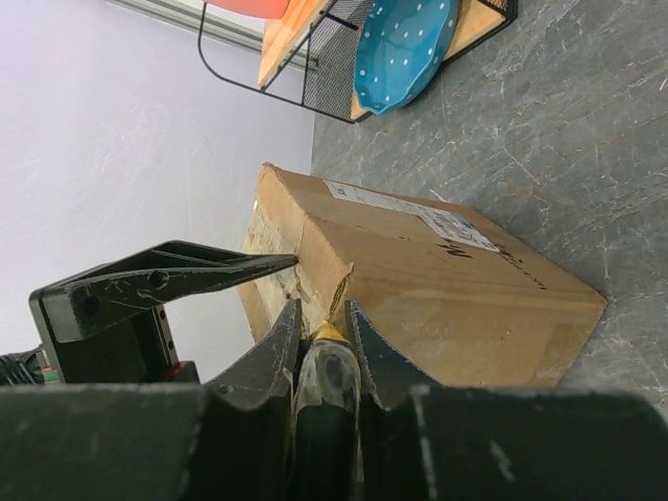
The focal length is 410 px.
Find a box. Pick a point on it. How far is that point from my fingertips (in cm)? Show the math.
Where the fingertips would meet: at (326, 308), depth ~ 14.9 cm
Box: at (462, 297), depth ~ 21.9 cm
Forward = object depth - fingertip depth = 21.9 - 14.9 = 7.0 cm
Right of the fingertips ~ 7.2 cm
Down from the fingertips ~ 0.4 cm
Distance = sqrt(forward**2 + right**2 + down**2) = sqrt(7.0**2 + 7.2**2 + 0.4**2) = 10.0 cm
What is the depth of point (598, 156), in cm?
30.3
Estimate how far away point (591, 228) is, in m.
0.30
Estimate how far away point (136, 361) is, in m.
0.21
